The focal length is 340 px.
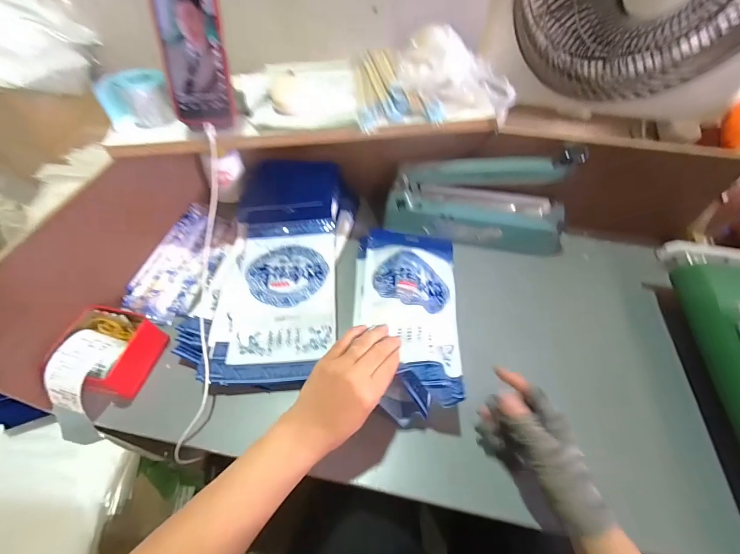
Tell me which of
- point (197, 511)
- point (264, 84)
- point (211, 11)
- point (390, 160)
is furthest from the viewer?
point (390, 160)

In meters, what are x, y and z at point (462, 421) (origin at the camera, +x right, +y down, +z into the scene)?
(0.119, 0.187, 0.440)

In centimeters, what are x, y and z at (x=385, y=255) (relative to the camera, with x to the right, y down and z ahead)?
(2.5, -3.5, 55.8)

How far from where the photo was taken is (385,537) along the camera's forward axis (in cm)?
45.9

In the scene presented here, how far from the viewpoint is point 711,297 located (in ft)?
1.46

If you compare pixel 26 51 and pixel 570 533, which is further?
pixel 26 51

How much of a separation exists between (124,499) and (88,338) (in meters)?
0.35

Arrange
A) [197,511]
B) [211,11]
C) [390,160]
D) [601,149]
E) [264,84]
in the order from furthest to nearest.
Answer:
[390,160] > [601,149] > [264,84] > [211,11] > [197,511]

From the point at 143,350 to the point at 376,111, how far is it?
46.6 centimetres

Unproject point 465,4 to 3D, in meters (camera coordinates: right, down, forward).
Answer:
(0.205, -0.584, 0.731)

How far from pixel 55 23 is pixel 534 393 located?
53.67 inches

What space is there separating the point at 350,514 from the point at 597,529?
0.29 metres

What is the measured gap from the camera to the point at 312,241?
588mm

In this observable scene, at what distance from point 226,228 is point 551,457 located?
1.966 feet

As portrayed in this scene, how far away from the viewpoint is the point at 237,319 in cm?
50.0

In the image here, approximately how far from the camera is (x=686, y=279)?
48.4 centimetres

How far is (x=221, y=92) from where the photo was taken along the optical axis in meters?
0.46

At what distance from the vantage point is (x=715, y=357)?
16.57 inches

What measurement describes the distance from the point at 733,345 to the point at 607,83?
397 millimetres

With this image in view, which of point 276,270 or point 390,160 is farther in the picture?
point 390,160

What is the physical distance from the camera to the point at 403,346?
41.0 centimetres

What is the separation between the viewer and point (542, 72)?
0.53m
